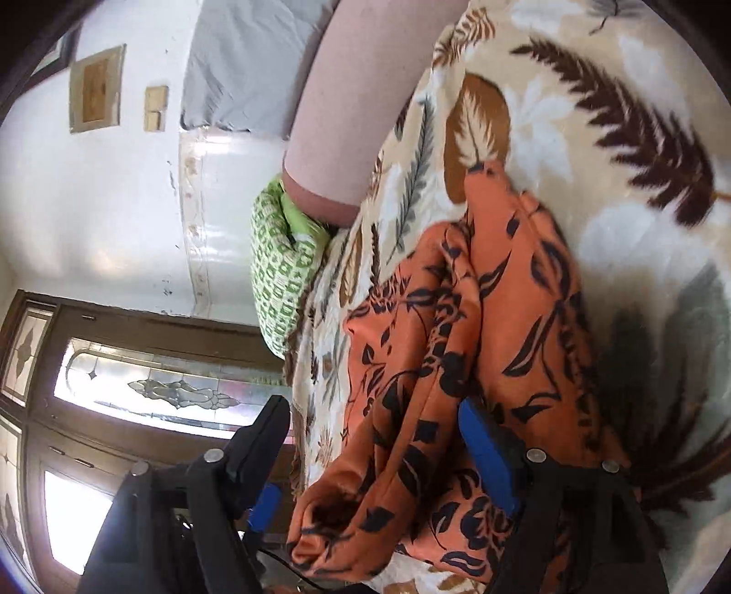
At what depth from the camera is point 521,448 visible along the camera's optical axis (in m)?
0.072

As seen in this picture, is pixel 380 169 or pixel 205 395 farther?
pixel 205 395

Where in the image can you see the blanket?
(617, 137)

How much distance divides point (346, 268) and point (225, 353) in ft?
3.255

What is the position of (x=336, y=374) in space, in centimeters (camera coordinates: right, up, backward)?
(-6.7, -10.3, -53.6)

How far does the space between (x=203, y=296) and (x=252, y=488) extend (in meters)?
1.478

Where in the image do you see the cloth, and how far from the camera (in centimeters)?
[462,365], 13.1 centimeters

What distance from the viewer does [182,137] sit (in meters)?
0.611

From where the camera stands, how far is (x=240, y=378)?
3.997 ft

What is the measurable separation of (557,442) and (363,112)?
22.11 inches

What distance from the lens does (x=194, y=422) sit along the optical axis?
40.38 inches

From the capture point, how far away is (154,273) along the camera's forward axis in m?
1.081

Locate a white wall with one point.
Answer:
(92, 205)

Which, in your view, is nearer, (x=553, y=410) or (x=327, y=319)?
(x=553, y=410)

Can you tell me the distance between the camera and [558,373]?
93mm

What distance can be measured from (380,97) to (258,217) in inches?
19.71

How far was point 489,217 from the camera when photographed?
15.2cm

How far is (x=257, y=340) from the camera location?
1354 mm

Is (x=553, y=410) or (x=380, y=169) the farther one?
(x=380, y=169)

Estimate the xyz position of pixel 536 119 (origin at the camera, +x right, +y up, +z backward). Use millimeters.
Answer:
(125, 152, -141)
